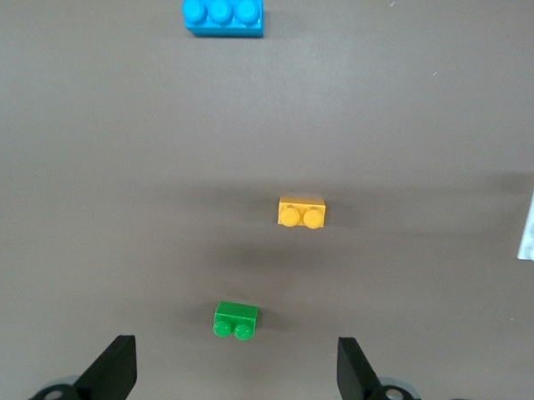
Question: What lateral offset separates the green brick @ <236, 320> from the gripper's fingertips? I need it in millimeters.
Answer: Left by 26 millimeters.

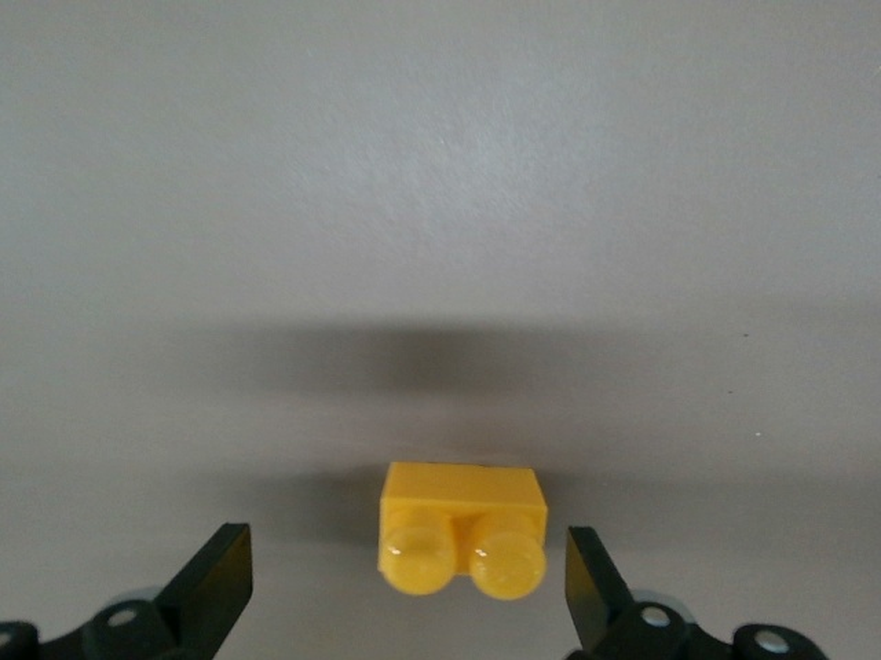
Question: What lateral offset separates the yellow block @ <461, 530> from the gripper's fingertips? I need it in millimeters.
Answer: Right by 17 millimeters.

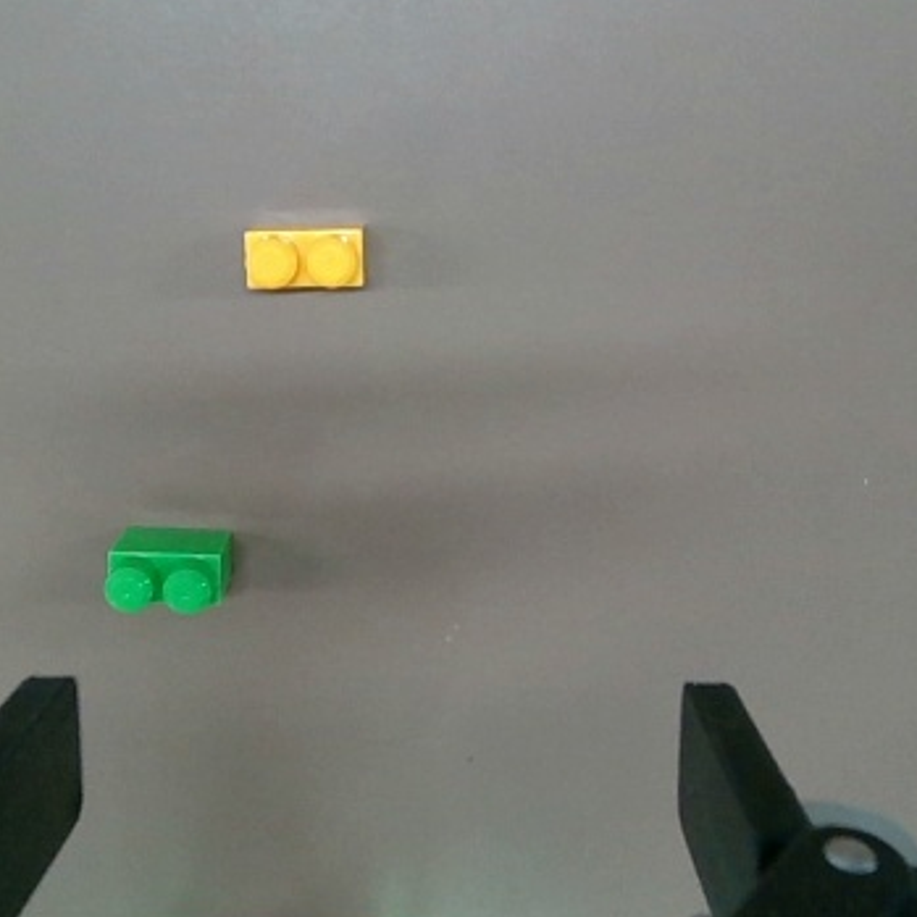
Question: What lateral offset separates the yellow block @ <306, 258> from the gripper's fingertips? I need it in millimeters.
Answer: Left by 66 millimeters.

